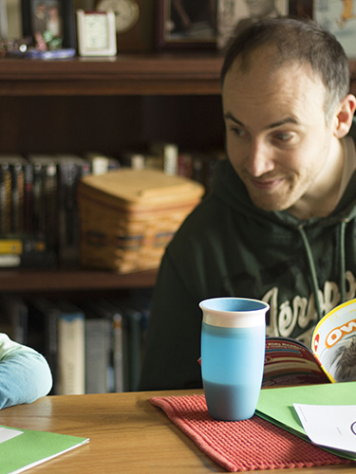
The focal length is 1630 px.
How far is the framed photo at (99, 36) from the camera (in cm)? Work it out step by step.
Opposite edges: (96, 12), (96, 56)
True size ≈ 9.0 cm
Apparent size = 56 - 12 = 44 px
Distance from the camera = focal length · true size / apparent size = 1630 · 9.0 / 44 = 333.4 cm
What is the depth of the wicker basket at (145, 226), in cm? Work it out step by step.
Opposite edges: (77, 195), (203, 195)
True size ≈ 25.1 cm
Apparent size = 203 - 77 = 126 px
Distance from the camera = focal length · true size / apparent size = 1630 · 25.1 / 126 = 324.7 cm
